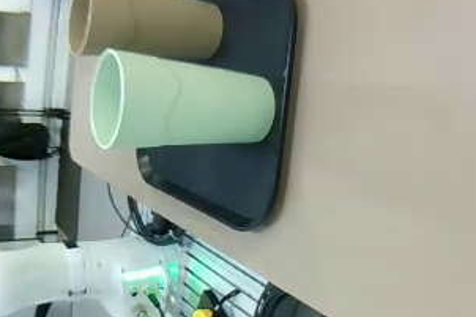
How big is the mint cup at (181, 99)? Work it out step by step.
True size: about 17.3 cm
Opposite edges: (92, 99), (275, 99)
Size in pixels = 275 - 92 = 183 px
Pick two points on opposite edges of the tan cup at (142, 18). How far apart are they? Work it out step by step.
True size: about 16.7 cm
Opposite edges: (71, 15), (221, 22)
Size in pixels = sqrt((221 - 71)^2 + (22 - 15)^2) = 150 px
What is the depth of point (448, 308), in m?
0.368
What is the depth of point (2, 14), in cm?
393.6
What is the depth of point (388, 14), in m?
0.404
